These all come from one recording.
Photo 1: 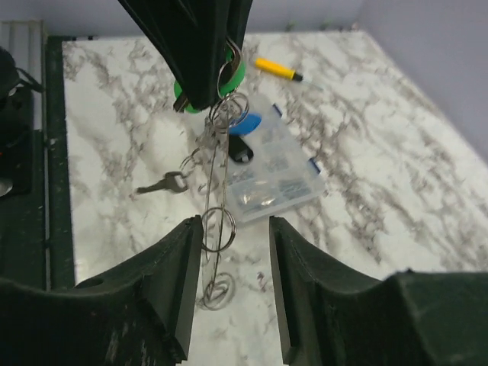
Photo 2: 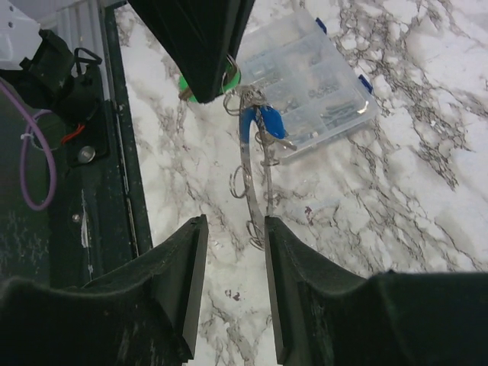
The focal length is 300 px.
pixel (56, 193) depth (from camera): 46 cm
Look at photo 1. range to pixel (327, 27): 79 cm
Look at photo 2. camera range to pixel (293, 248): 10 cm
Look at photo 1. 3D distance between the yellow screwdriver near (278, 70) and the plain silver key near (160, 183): 34 cm
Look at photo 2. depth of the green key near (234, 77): 18 cm
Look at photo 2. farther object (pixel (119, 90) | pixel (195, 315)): Pixel (119, 90)
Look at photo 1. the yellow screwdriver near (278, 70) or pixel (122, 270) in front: Pixel (122, 270)
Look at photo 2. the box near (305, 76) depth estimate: 43 cm
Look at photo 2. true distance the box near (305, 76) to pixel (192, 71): 29 cm
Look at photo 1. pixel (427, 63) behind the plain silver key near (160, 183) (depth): 23 cm
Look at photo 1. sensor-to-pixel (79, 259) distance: 35 cm
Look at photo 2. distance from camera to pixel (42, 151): 49 cm
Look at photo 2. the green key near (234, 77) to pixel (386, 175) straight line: 27 cm
